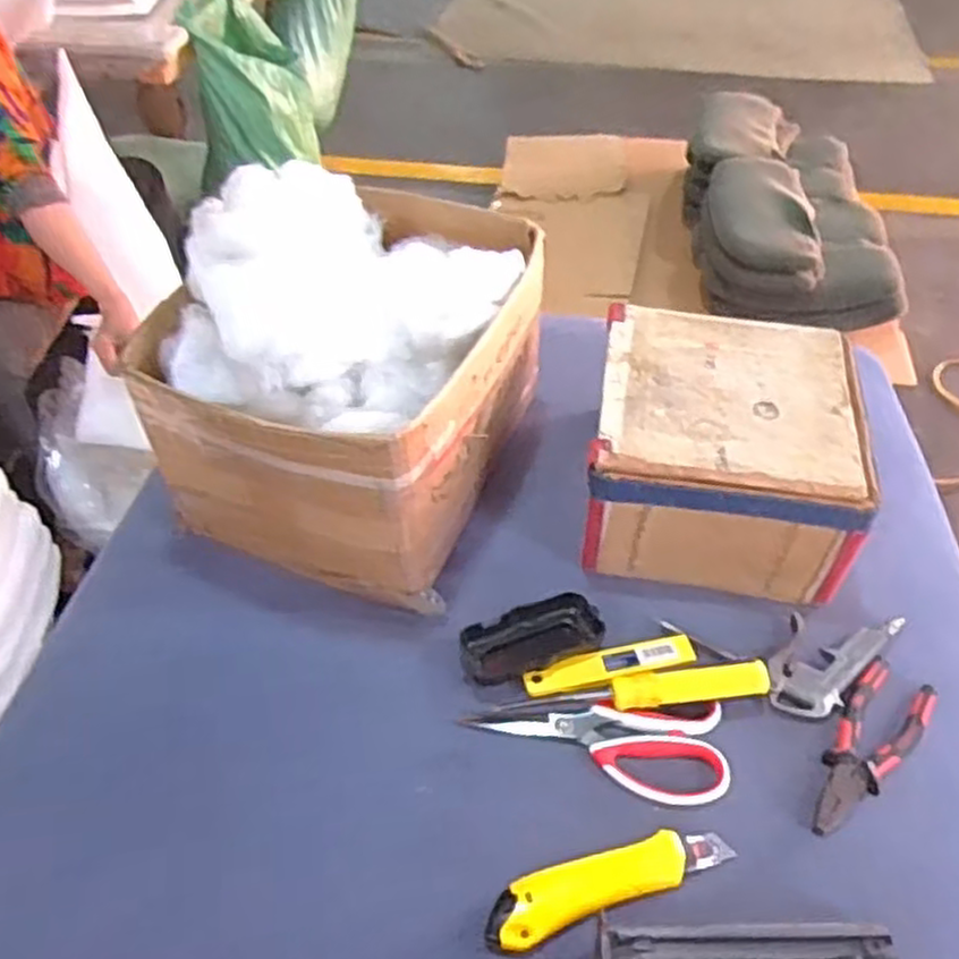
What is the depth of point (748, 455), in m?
0.66
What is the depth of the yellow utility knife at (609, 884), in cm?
53.3
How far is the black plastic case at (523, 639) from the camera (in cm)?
65.2
